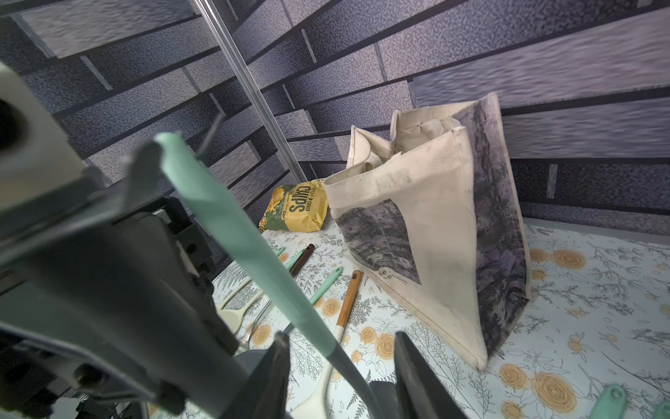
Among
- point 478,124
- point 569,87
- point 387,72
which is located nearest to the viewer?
point 478,124

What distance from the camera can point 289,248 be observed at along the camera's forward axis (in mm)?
740

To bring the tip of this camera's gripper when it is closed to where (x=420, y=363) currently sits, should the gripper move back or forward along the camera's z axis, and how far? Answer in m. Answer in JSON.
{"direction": "back", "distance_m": 0.020}

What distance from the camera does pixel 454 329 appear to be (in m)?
0.358

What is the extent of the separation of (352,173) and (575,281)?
0.382 m

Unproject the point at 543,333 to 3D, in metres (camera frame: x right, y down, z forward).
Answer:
(0.293, 0.162, 0.334)

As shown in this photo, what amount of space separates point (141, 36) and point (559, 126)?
0.943 m

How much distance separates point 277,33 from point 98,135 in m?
0.501

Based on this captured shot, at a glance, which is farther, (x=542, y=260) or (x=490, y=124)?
(x=542, y=260)

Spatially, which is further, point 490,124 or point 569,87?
point 569,87

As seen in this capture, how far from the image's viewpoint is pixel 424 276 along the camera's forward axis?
13.77 inches

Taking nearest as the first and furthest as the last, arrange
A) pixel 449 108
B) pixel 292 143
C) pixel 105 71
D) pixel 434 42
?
pixel 434 42 < pixel 449 108 < pixel 105 71 < pixel 292 143

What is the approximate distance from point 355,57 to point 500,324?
1.793 ft

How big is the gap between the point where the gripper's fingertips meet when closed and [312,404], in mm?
385

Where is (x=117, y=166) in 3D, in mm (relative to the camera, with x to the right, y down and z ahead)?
(-569, -108, 602)

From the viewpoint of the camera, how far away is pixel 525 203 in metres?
0.487

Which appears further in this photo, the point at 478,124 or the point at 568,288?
the point at 568,288

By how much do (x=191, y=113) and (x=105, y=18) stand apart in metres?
0.240

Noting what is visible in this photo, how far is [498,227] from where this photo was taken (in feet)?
1.097

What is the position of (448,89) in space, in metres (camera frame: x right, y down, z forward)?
(0.212, -0.219, 0.453)

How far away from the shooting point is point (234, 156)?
0.817 metres

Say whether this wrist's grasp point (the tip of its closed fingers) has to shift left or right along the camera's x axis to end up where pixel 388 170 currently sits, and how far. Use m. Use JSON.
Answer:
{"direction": "right", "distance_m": 0.056}

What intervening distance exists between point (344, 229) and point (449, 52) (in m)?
0.351

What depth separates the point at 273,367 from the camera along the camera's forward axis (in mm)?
74

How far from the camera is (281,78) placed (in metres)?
0.709

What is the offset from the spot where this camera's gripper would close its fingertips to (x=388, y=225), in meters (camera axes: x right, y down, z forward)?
(0.073, -0.031, 0.246)

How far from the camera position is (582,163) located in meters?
0.391
